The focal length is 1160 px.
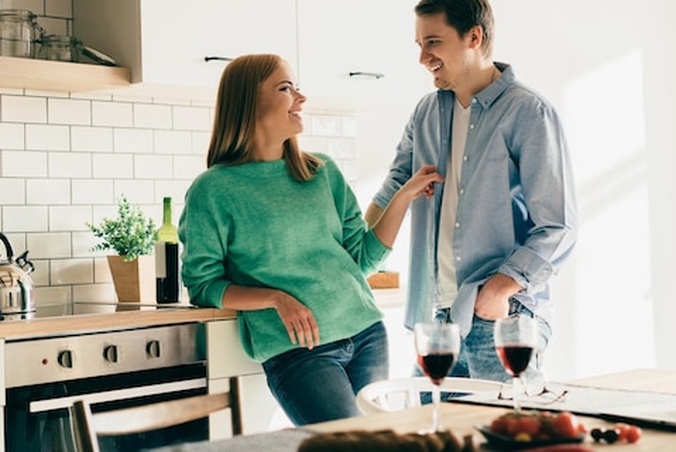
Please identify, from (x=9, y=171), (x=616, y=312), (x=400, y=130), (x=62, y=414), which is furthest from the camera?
(x=616, y=312)

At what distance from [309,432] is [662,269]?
14.3 ft

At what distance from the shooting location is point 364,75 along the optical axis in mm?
4080

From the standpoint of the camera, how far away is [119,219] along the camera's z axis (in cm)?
387

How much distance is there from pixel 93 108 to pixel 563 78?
2.46 meters

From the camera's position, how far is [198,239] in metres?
3.07

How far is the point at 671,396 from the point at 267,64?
150cm

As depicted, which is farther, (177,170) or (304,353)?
(177,170)

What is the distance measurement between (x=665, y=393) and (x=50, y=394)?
157cm

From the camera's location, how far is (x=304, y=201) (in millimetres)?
3169

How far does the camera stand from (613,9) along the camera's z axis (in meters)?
5.65

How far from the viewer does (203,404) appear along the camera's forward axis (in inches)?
82.8

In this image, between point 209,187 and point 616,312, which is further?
point 616,312

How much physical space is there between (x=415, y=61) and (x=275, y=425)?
4.94 ft

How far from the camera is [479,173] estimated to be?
3.05m

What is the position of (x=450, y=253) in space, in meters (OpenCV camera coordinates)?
(0.30, 0.07, 3.12)

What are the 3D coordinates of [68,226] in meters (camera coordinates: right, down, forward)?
(-0.88, 0.00, 3.78)

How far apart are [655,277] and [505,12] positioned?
160cm

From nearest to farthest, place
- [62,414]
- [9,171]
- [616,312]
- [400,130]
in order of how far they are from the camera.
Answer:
[62,414]
[9,171]
[400,130]
[616,312]

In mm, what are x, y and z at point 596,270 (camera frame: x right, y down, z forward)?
(1236, 213, 5580)

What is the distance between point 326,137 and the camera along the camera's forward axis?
14.9ft

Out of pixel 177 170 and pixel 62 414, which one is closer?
pixel 62 414

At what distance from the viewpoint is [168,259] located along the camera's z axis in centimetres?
365
